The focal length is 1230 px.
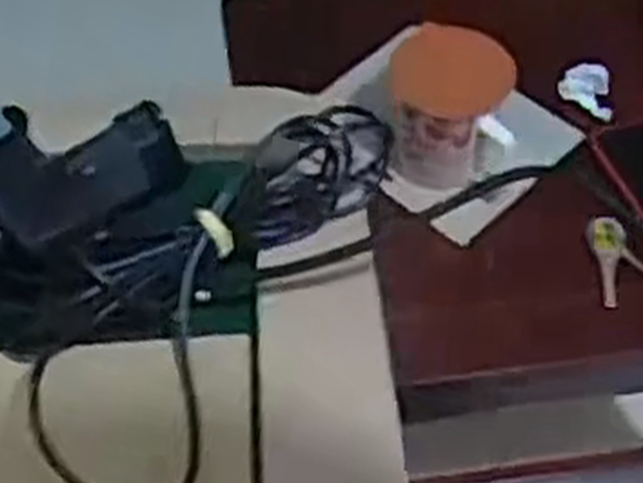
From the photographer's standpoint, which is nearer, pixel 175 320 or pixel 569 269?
pixel 175 320

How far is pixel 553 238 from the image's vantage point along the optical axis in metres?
0.933

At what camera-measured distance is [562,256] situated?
36.39 inches

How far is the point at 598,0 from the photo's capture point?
114.5 centimetres

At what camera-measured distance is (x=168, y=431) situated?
0.499 metres

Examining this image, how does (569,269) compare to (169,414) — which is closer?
(169,414)

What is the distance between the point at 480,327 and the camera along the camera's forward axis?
87.7 centimetres

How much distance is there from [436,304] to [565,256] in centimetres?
12.8

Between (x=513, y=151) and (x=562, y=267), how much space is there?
10.0 cm

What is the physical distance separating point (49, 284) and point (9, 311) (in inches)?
0.83

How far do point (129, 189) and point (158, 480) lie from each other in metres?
0.129

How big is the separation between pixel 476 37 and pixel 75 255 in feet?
1.866

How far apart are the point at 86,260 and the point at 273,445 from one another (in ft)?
0.345

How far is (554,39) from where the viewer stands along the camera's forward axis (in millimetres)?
1165

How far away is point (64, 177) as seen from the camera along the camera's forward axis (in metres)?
0.534

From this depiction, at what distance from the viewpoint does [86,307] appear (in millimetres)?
504

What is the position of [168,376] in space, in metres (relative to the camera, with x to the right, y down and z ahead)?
(-0.062, 0.055, 0.506)

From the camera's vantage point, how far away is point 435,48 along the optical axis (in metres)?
1.002

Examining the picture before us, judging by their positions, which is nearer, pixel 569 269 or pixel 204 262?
pixel 204 262

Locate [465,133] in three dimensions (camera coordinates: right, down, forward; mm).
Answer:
(110, -82, 927)

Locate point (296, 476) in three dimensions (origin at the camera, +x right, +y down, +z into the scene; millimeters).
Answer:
(-9, 91, 473)
